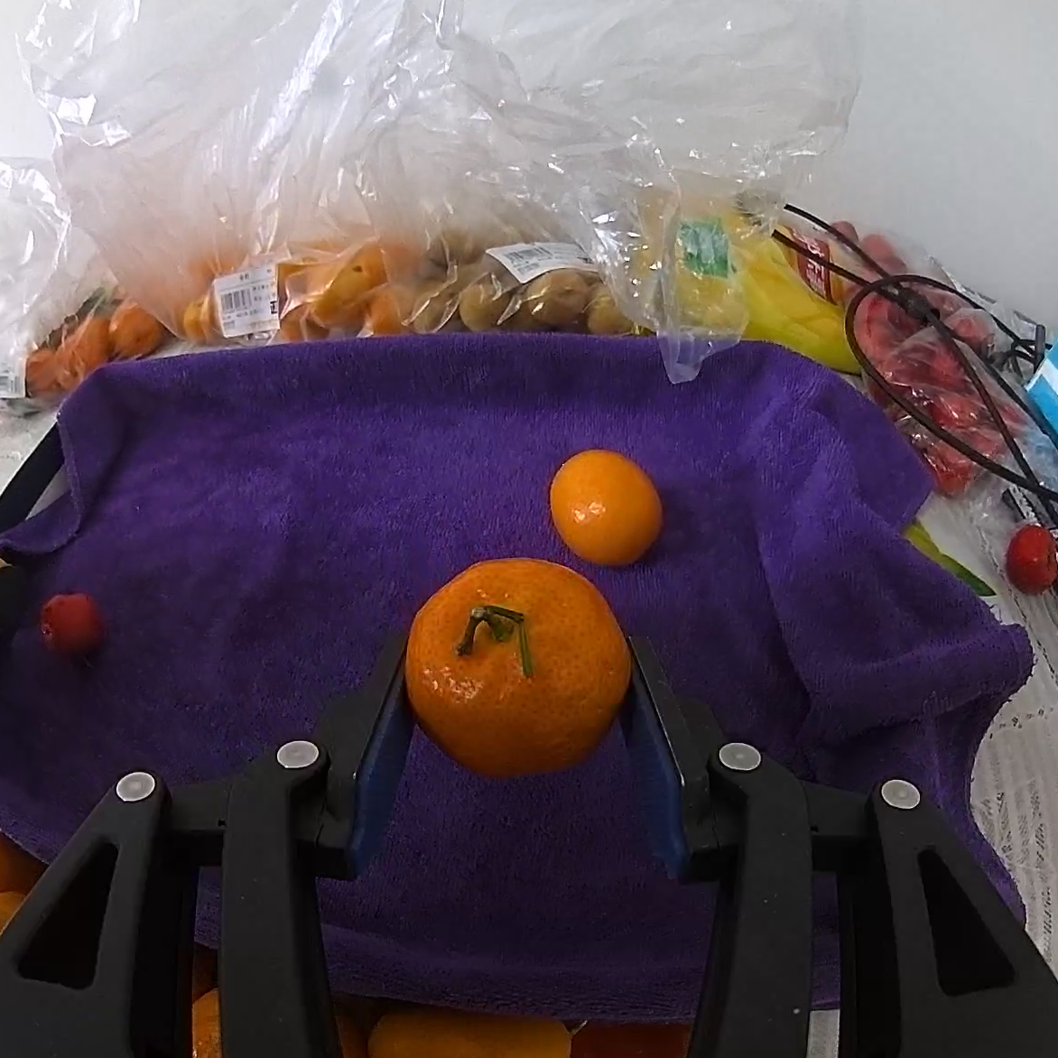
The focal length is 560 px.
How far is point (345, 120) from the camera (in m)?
0.179
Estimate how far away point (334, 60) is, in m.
0.149
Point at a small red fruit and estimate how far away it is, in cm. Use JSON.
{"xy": [69, 621], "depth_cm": 13.8}
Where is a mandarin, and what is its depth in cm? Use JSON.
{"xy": [515, 670], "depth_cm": 9.2}
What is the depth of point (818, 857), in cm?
6.1
